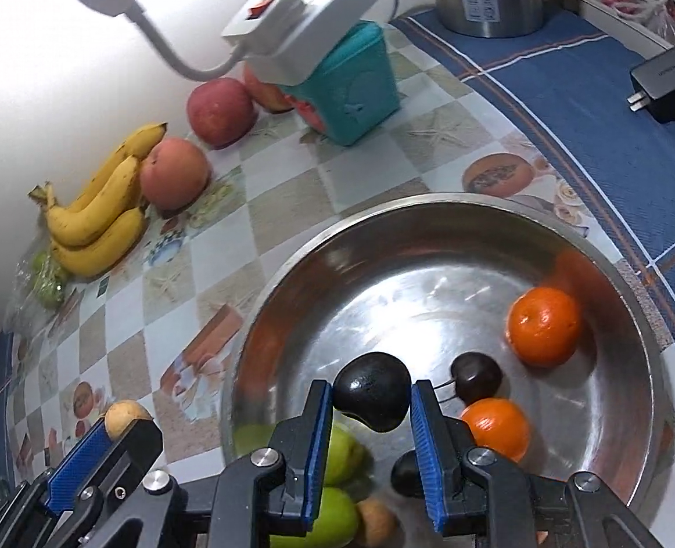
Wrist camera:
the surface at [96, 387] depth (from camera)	29 cm
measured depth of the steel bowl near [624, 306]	13 cm
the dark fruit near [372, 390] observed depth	11 cm
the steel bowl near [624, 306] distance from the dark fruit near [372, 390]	13 cm
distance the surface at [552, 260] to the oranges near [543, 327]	5 cm
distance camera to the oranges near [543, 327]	14 cm
